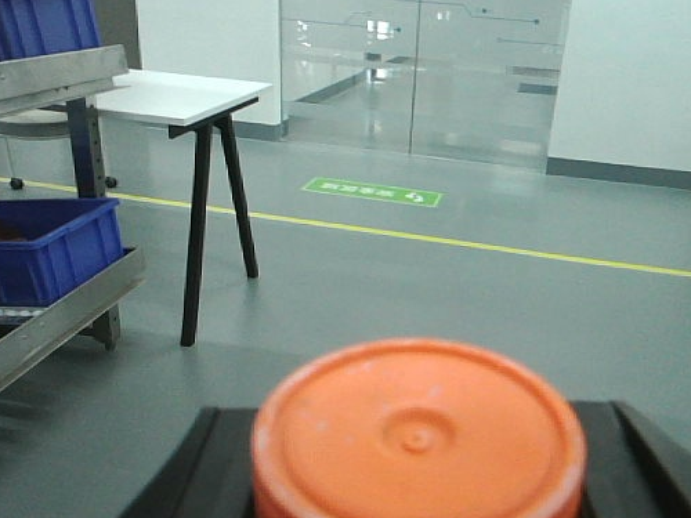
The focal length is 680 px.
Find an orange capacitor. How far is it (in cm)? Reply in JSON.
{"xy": [418, 467], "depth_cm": 8.1}
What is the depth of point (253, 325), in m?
2.315
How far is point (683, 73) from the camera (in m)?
4.103
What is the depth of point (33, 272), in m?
1.593
